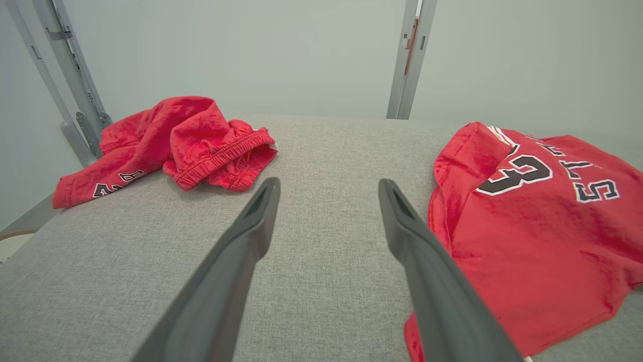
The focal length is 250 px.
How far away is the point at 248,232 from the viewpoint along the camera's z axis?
0.256ft

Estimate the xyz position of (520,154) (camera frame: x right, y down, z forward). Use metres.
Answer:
(0.227, -0.021, 0.272)

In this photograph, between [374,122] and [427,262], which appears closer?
[427,262]

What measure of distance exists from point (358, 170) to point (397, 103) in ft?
1.79

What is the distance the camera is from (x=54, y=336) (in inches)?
6.45

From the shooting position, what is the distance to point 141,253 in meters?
0.22

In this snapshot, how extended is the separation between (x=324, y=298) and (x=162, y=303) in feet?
0.42

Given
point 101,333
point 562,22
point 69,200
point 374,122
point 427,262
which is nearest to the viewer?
point 427,262

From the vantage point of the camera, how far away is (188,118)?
0.902ft

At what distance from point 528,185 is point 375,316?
0.656 ft

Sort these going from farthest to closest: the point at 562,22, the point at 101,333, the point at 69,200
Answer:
the point at 562,22 → the point at 69,200 → the point at 101,333

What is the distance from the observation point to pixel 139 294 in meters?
0.19

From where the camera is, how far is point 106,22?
2.219 feet

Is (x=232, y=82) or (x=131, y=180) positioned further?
(x=232, y=82)

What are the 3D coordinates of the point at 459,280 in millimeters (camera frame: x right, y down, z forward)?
(36, 28, 63)

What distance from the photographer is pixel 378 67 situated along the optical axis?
72.3cm

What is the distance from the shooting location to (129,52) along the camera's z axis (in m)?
0.72

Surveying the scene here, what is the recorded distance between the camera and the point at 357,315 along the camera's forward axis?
18.5 cm

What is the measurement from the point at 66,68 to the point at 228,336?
108.0 centimetres

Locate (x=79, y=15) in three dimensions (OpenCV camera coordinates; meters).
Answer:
(-0.702, -0.459, 0.665)

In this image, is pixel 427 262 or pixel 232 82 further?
pixel 232 82

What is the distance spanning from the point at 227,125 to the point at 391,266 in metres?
0.24

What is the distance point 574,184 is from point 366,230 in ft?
0.69
